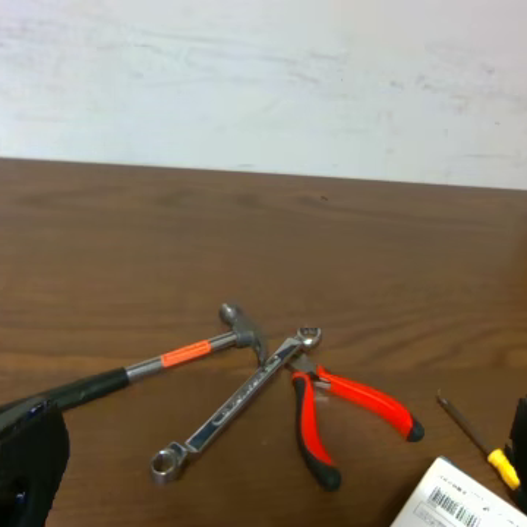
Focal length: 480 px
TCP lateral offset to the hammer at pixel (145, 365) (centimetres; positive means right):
-9.0
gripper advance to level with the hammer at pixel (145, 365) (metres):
0.184
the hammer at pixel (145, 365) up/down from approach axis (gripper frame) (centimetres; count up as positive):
-12.1
